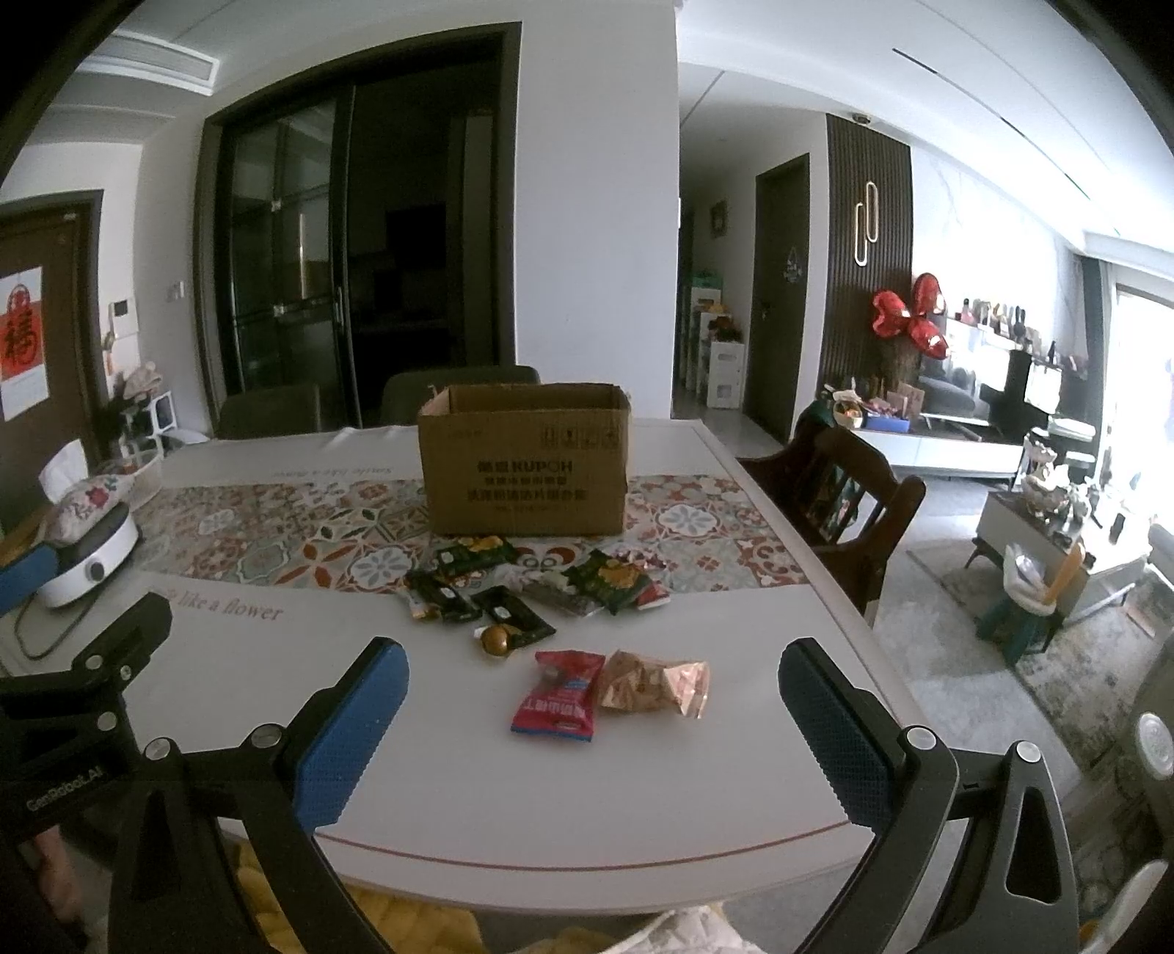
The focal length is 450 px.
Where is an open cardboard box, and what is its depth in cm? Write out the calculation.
Position in the image: (525, 470)
Opposite edges: (420, 460), (628, 459)
Apparent size = √((628 − 420)² + (460 − 459)²) = 208 px
True size ≈ 22.8 cm
Depth = focal length × true size / apparent size = 450 × 22.8 / 208 = 49.3 cm
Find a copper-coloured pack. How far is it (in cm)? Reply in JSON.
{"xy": [657, 683], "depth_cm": 29.3}
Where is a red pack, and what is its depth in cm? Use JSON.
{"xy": [558, 694], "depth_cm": 30.0}
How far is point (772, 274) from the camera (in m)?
2.963
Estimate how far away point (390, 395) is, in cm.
92.9
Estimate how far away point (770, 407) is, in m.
3.225
